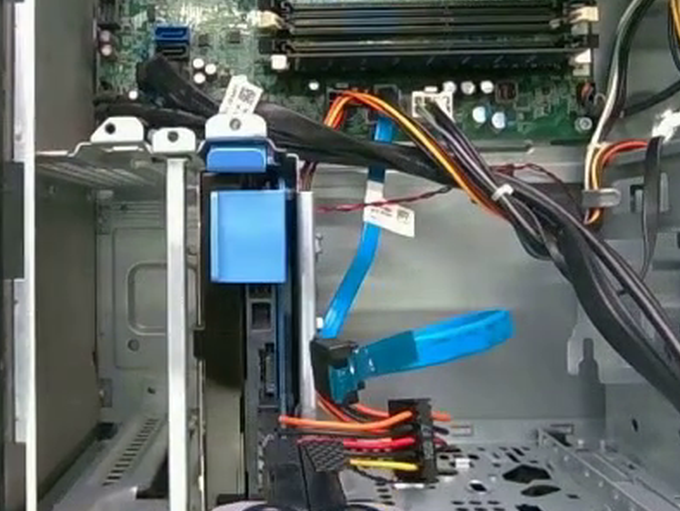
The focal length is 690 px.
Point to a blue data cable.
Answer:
[416, 347]

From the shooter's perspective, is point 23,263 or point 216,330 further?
point 216,330

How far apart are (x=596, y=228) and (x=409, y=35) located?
0.124 metres

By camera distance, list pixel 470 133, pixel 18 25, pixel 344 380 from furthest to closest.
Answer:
pixel 470 133 > pixel 344 380 > pixel 18 25

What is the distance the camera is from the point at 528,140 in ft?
1.142

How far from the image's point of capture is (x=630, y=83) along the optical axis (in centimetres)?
35.6

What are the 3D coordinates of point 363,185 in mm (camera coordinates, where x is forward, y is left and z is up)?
(349, -11, 36)

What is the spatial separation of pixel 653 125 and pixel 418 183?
133mm

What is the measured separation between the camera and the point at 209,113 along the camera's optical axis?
27.0 cm

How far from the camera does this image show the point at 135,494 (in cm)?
22.9

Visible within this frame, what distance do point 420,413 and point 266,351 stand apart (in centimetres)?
5.0

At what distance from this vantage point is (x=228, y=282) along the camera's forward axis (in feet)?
0.639

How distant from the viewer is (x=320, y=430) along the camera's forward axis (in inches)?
7.96

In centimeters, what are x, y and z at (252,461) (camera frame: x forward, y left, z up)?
(20.2, 2.6, -6.0)

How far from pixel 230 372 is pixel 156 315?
6.12 inches

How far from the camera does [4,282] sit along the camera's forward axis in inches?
6.97

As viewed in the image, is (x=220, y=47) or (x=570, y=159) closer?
(x=220, y=47)

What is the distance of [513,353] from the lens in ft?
1.200
